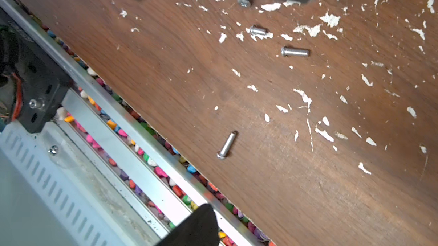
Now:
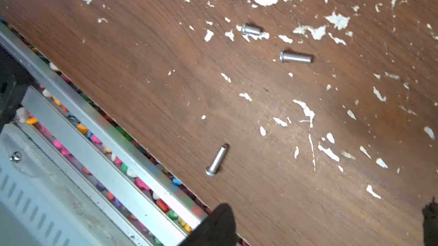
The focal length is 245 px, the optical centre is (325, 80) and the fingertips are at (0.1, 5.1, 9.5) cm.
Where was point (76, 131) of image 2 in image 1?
[106, 126]
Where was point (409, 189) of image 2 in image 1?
[396, 165]
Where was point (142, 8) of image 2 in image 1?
[168, 18]
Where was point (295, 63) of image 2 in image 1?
[295, 57]
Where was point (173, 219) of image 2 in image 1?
[187, 204]
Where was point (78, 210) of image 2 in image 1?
[103, 197]
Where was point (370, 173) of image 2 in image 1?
[361, 151]
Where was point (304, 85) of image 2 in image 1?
[302, 75]
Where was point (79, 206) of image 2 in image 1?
[104, 193]
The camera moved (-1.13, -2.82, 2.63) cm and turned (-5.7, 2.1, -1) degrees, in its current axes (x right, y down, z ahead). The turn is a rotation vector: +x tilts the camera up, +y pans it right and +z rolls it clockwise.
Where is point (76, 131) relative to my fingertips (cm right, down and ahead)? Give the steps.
Same point in image 1: (106, 126)
Lens distortion: small
Without the rotation = (106, 126) rotated by (5.7, -2.1, 1) degrees = (92, 98)
Disparity in y = 98 − 131 = -33 px
Pixels from centre = 98 − 80 = 18 px
Depth = (focal length × move down − pixels from centre × move ahead) / disparity = (245 × (-2.82) − 18 × 2.63) / (-33) = (-690.9 − 47.34) / (-33) = -738.24 / (-33) = 22.4 cm
Right of the camera ≈ -23.0 cm
Down from the camera ≈ 4.4 cm
From the fingertips = (right, down, depth) − fingertips = (-23.0, 4.4, 22.4) − (0.1, 5.1, 9.5) = (-23.1, -0.7, 12.9) cm
Is that point where the fingertips would close? no
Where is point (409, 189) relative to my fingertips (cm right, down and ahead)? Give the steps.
Same point in image 1: (396, 165)
Lens distortion: small
Without the rotation = (396, 165) rotated by (5.7, -2.1, 1) degrees = (383, 139)
Disparity in y = 139 − 189 = -50 px
Pixels from centre = 139 − 80 = 59 px
Depth = (focal length × move down − pixels from centre × move ahead) / disparity = (245 × (-2.82) − 59 × 2.63) / (-50) = (-690.9 − 155.17) / (-50) = -846.07 / (-50) = 16.9 cm
Right of the camera ≈ 5.8 cm
Down from the camera ≈ 7.1 cm
From the fingertips = (right, down, depth) − fingertips = (5.8, 7.1, 16.9) − (0.1, 5.1, 9.5) = (5.7, 2.0, 7.4) cm
Is that point where the fingertips would close? no
